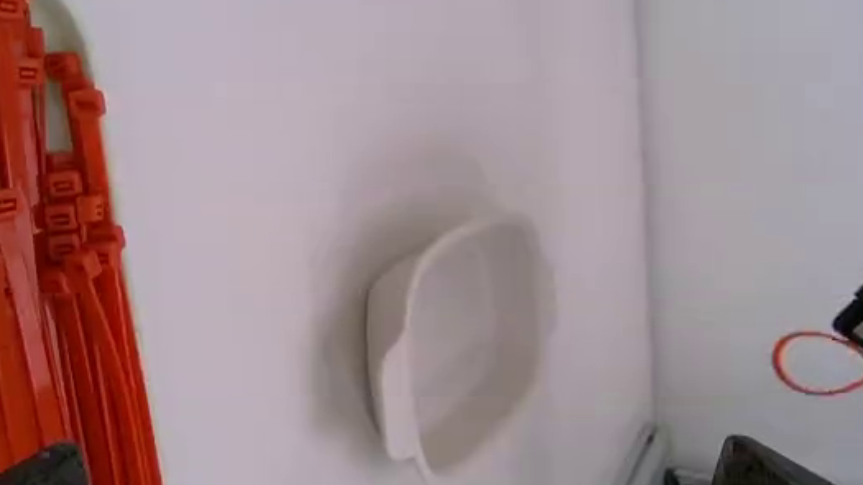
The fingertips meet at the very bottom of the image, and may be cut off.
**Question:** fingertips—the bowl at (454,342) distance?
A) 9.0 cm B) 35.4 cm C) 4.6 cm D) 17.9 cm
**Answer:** B

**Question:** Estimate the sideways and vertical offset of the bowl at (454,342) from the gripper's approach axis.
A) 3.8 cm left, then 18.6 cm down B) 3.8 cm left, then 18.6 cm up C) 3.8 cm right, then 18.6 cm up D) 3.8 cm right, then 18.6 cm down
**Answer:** D

